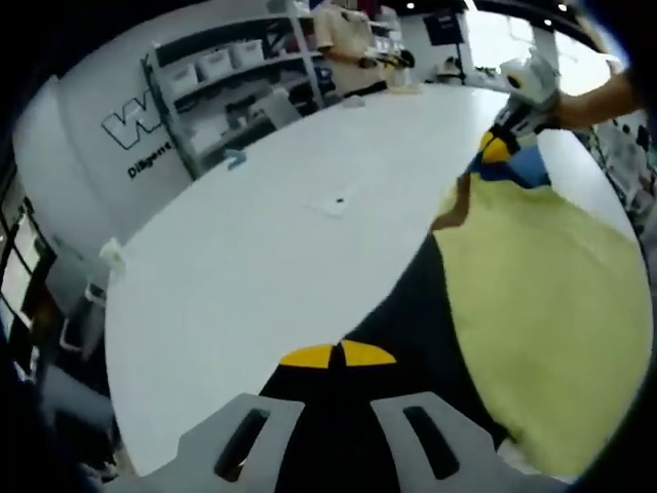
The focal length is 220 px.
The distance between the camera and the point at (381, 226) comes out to 20 cm.
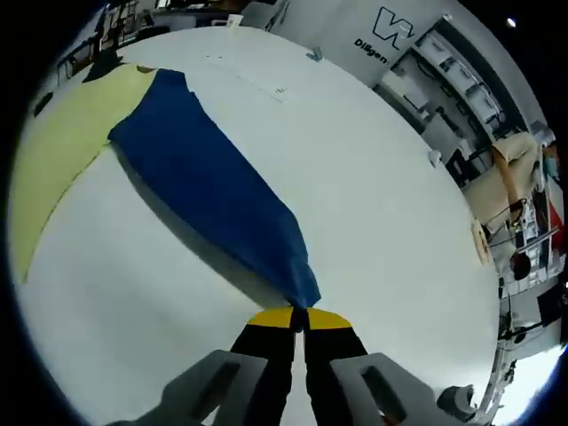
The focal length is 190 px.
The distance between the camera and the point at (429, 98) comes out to 143 cm.
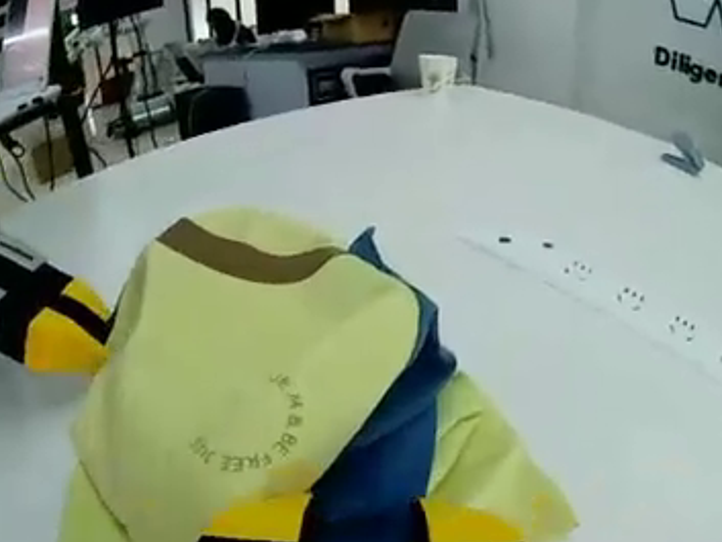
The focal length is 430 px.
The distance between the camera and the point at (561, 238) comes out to 33 cm.
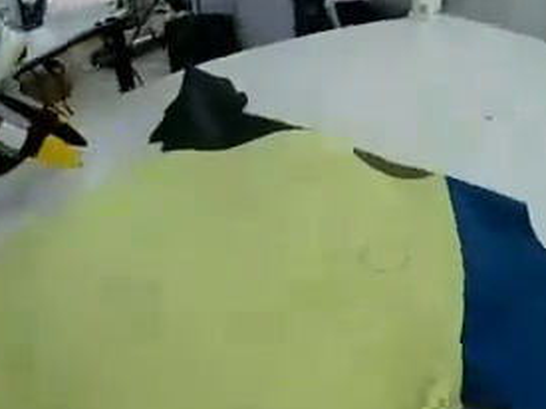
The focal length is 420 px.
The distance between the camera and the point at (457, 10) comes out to 225 cm.
